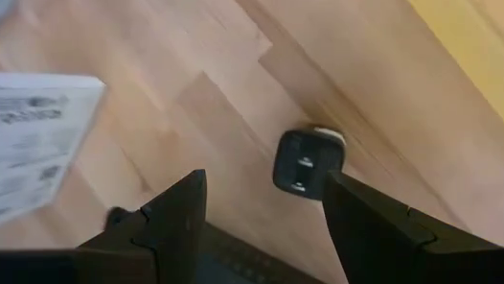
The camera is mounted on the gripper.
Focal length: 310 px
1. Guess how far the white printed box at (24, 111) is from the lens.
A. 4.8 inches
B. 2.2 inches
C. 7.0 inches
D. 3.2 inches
C. 7.0 inches
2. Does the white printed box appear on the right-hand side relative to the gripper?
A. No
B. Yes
A. No
